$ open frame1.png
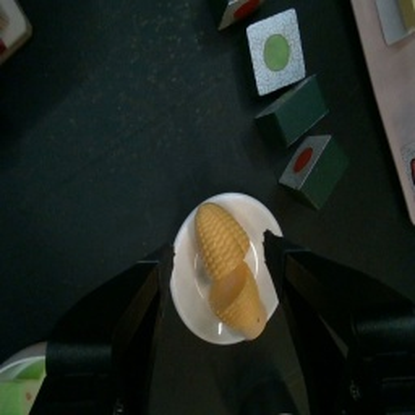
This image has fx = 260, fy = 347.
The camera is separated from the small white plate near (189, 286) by 8.8 inches.
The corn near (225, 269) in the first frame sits 7.3 inches from the camera.
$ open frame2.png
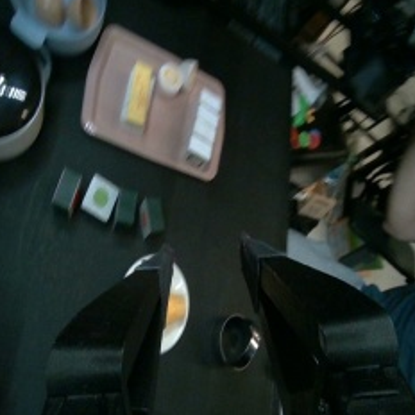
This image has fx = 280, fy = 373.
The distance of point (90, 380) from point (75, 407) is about 0.2 inches.
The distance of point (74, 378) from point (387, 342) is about 3.1 inches.
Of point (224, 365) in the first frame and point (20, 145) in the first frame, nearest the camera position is point (20, 145) in the first frame.
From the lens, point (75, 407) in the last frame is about 2.7 inches away.
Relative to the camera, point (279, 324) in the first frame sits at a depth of 9.8 inches.
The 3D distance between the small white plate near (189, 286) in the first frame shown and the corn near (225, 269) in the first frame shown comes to 2.0 inches.
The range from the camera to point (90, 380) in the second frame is 2.7 inches.
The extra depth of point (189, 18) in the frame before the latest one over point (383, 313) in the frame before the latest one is 5.1 inches.
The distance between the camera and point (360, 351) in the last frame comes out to 2.8 inches.
